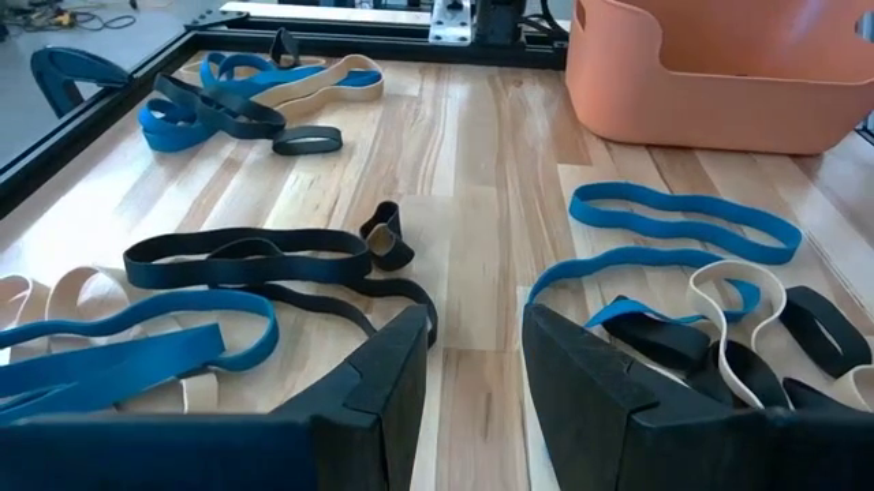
how far should the hand go to the side and up or down to be in front of the orange basket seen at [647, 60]
Measure in centimeters. Format: JSON Positive means right and up. -> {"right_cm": 15.2, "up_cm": 7.7}
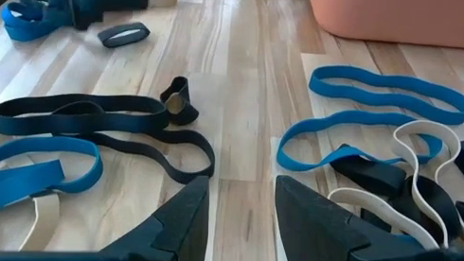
how far should the hand go to the side and up or down to be in front of the orange basket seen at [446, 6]
Measure in centimeters. Format: JSON Count right and up as positive. -> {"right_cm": 24.8, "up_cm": 7.8}
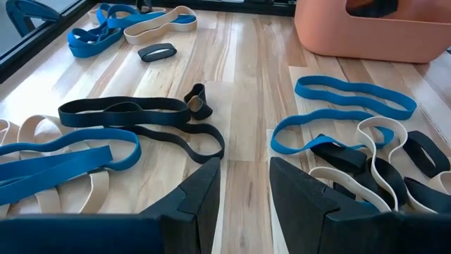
how far should the hand go to the side and up or down to be in front of the orange basket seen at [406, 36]
Measure in centimeters. Format: JSON Use signs: + is right and up. -> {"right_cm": 26.6, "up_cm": 7.1}
